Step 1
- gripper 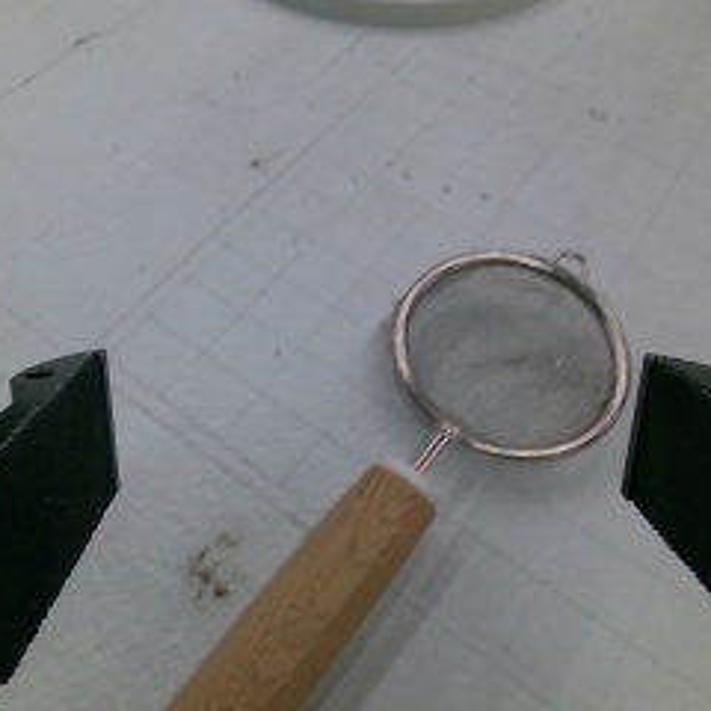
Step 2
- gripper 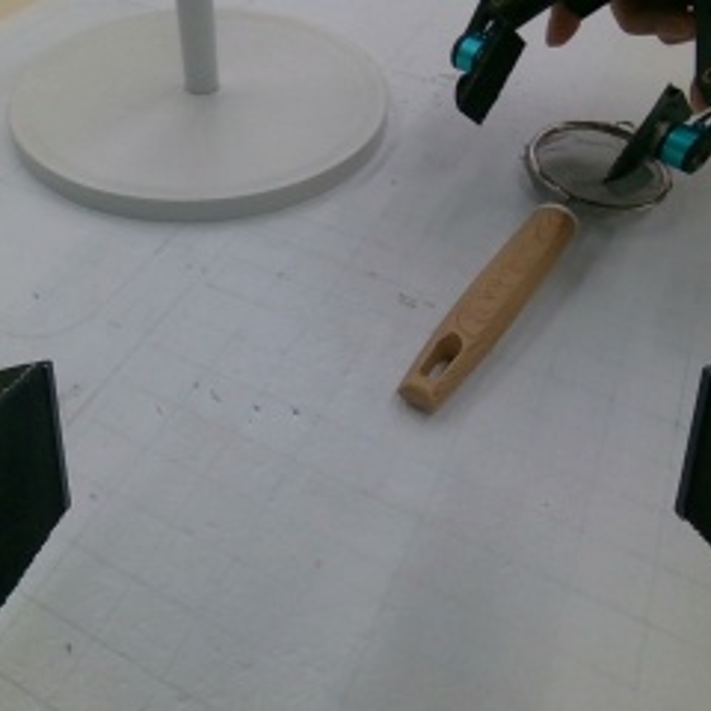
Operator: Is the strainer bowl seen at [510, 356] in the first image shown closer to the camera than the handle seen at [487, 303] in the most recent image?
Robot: Yes
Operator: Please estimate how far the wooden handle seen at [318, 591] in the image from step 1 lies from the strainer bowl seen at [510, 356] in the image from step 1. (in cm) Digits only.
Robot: 10.2
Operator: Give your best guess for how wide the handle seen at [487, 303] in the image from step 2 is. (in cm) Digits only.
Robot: 2.2
